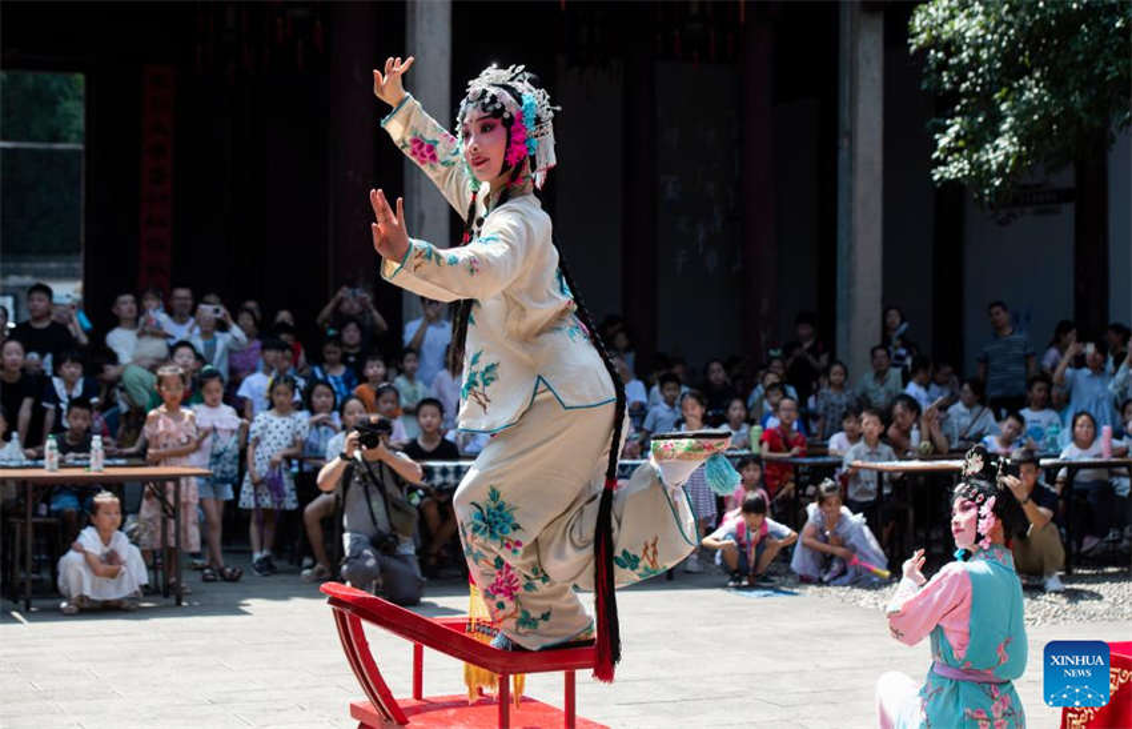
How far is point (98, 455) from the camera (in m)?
8.406
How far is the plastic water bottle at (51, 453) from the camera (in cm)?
849.2
